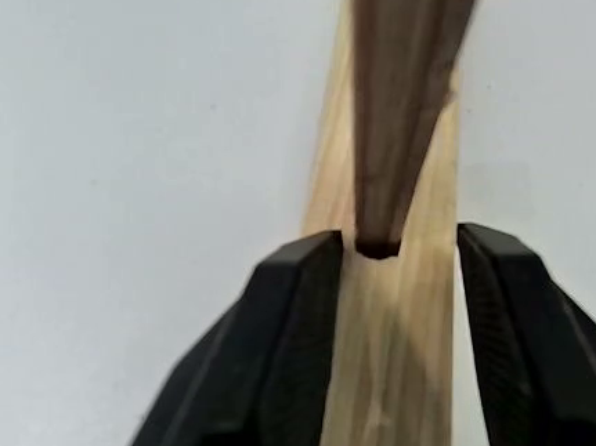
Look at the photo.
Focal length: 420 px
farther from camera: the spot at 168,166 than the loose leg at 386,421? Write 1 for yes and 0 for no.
1
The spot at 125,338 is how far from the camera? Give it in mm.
approx. 111 mm
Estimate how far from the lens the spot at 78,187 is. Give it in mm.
approx. 126 mm
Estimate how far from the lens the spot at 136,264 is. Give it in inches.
approx. 4.7 in
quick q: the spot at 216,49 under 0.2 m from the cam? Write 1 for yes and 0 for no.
1
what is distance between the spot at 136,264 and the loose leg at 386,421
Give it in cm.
approx. 7.5 cm
